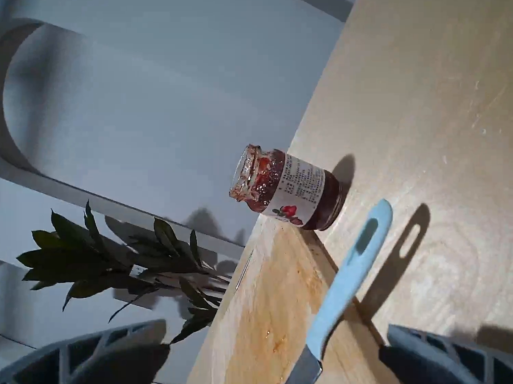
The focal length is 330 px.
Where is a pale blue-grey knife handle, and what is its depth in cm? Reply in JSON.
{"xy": [356, 266], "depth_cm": 18.1}
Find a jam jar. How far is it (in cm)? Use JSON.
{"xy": [280, 186], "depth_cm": 27.0}
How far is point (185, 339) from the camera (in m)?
2.270
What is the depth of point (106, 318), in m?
2.134
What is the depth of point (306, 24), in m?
1.420
